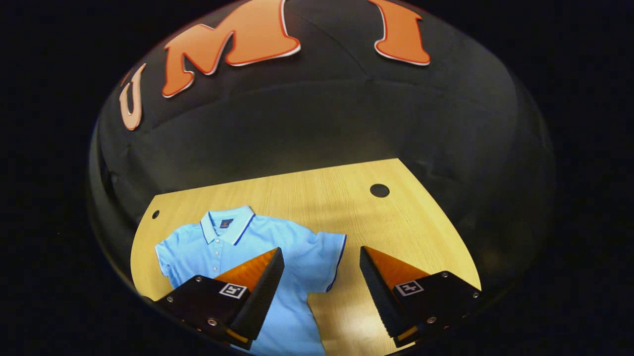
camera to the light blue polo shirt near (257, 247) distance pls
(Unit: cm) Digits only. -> 28.9
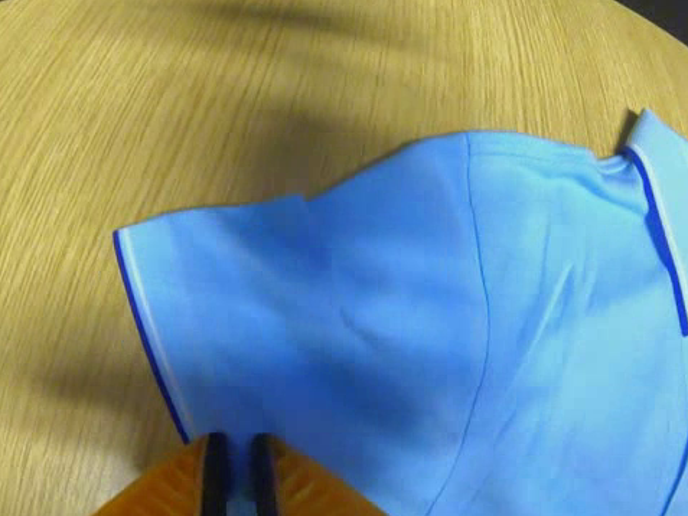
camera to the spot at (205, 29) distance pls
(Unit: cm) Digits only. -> 16.8
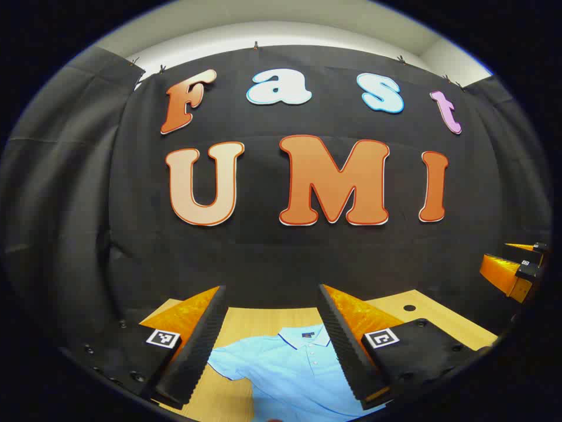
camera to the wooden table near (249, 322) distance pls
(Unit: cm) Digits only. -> 53.0
